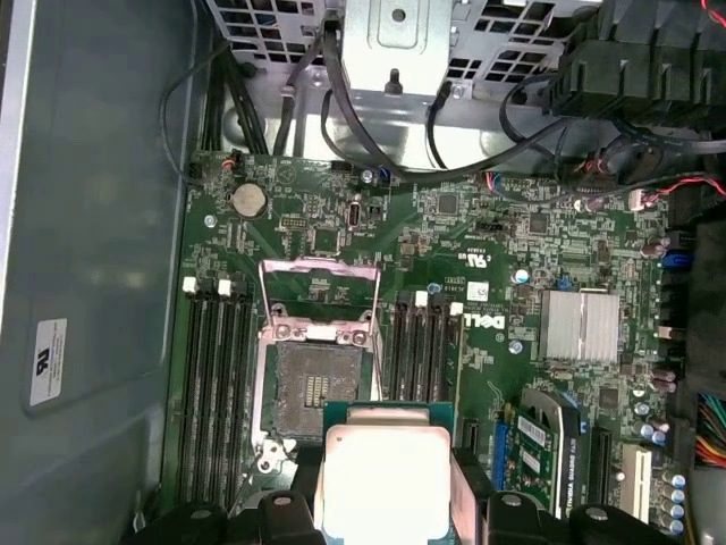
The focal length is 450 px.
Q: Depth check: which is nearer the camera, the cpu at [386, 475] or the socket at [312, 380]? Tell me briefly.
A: Pretty sure it's the cpu.
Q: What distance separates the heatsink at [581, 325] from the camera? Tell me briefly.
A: I'd estimate 27.0 centimetres.
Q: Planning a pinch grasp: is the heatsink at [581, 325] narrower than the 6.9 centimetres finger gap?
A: Yep.
